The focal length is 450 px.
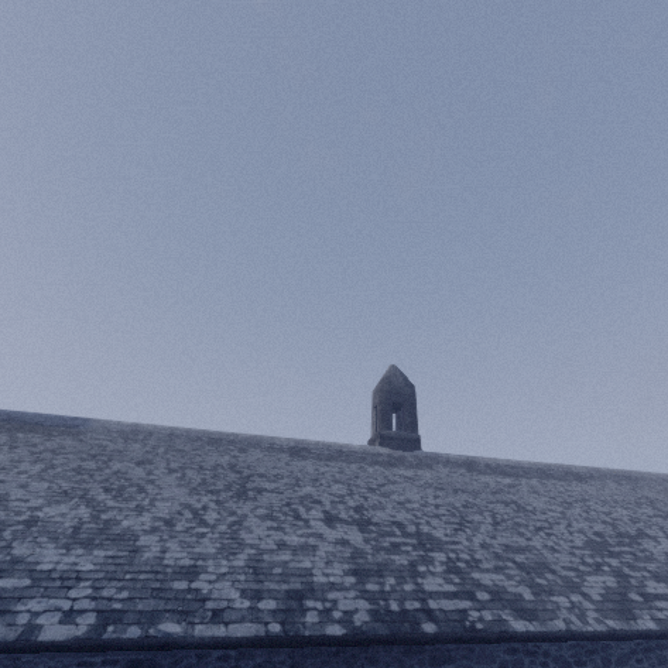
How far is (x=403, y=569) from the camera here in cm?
1036

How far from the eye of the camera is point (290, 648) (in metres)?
8.05

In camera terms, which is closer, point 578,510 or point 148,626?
point 148,626

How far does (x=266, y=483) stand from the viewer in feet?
44.4

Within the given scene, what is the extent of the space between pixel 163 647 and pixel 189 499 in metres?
4.60

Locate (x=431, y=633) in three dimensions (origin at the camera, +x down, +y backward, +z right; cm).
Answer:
(619, -851, 200)

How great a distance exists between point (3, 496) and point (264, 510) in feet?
20.0

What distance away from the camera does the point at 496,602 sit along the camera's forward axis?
970 centimetres

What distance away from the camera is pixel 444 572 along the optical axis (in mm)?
10486

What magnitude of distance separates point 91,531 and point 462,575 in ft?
28.9

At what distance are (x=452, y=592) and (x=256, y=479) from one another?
6622 millimetres

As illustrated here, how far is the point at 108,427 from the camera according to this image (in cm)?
1556

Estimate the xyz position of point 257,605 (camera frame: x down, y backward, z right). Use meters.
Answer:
(5.53, -8.66, -1.52)

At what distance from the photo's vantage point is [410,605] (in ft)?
30.3

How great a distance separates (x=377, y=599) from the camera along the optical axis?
30.4 feet

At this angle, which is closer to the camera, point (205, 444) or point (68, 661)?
point (68, 661)

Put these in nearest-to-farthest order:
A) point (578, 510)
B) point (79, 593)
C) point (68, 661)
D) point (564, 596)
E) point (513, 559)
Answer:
1. point (68, 661)
2. point (79, 593)
3. point (564, 596)
4. point (513, 559)
5. point (578, 510)

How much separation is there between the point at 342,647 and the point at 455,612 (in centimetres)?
270

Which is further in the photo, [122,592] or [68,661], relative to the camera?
[122,592]

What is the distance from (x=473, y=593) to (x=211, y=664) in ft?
19.5

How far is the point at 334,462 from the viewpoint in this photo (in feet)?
52.5

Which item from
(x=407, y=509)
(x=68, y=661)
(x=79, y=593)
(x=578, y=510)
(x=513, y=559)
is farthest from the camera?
(x=578, y=510)

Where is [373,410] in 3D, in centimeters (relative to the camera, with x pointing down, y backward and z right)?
(352, -1943, 178)
